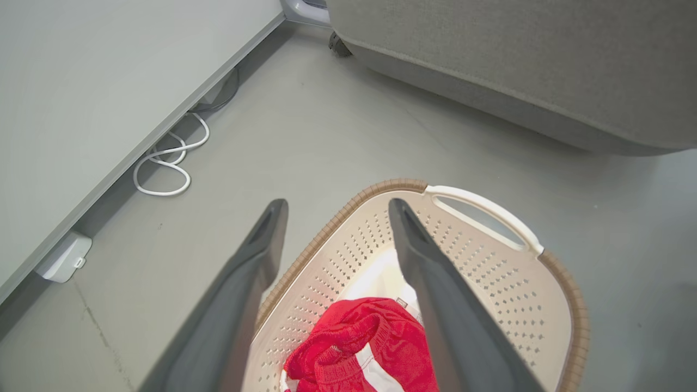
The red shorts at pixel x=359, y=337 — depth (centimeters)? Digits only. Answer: 30.5
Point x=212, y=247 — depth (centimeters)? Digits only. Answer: 46.4
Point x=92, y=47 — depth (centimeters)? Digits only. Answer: 38.7
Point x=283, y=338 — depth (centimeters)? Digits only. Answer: 29.4
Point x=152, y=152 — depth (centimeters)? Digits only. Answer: 58.3
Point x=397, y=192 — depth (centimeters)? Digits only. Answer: 28.4
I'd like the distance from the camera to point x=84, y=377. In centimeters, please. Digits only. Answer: 39.7
